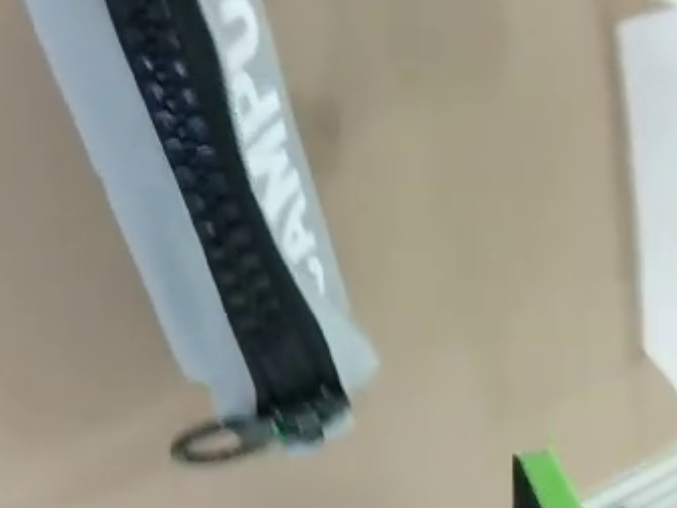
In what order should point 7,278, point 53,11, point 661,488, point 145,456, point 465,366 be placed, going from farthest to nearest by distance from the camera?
point 661,488, point 465,366, point 145,456, point 7,278, point 53,11

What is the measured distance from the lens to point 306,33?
27.7cm

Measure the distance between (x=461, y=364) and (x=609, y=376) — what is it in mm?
104

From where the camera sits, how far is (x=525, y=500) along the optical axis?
0.131 metres

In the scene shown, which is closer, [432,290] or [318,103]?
[318,103]

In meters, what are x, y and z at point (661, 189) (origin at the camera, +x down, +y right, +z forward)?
(-0.031, 0.153, 0.322)

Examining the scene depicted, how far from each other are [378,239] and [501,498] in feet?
0.653

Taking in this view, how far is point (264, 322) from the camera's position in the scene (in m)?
0.213

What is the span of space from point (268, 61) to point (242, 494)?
21.9 cm

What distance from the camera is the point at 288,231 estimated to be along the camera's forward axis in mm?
271

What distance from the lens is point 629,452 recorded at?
43.9 centimetres

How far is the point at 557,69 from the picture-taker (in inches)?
12.42

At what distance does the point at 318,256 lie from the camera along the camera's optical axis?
0.297 metres

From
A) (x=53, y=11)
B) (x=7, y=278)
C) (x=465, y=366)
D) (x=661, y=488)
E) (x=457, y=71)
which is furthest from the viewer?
(x=661, y=488)

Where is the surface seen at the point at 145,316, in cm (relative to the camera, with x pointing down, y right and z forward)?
(2.6, -8.2, 30.4)

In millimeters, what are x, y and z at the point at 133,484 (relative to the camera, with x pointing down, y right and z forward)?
(113, -100, 337)

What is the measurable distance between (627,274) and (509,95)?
0.129 meters

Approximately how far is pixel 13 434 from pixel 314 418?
0.514 feet

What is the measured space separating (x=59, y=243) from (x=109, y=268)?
2.3 centimetres

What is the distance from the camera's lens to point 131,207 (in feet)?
0.678

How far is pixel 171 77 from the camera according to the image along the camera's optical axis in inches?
7.11

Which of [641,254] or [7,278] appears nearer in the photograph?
[7,278]

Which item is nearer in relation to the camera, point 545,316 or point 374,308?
point 374,308
